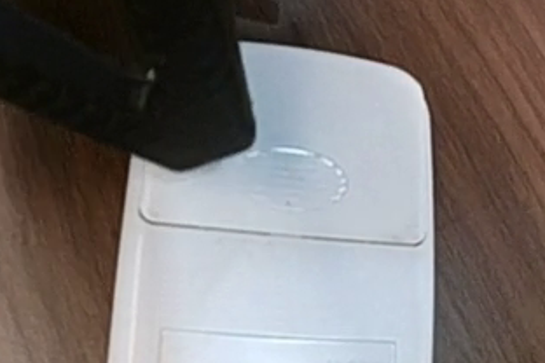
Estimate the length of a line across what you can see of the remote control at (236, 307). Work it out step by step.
Real size ≈ 5.2 cm
Opposite edges: (112, 303), (434, 315)
Size in the image = √((434 - 112)² + (315 - 303)²) = 322 px
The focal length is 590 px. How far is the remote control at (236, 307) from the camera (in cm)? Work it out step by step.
Distance from the camera = focal length · real size / size in the image = 590 · 5.2 / 322 = 9.5 cm
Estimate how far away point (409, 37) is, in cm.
13.1
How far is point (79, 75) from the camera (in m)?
0.073
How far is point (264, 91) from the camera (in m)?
0.103
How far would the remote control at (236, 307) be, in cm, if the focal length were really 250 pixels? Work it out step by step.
Distance from the camera = focal length · real size / size in the image = 250 · 5.2 / 322 = 4.0 cm
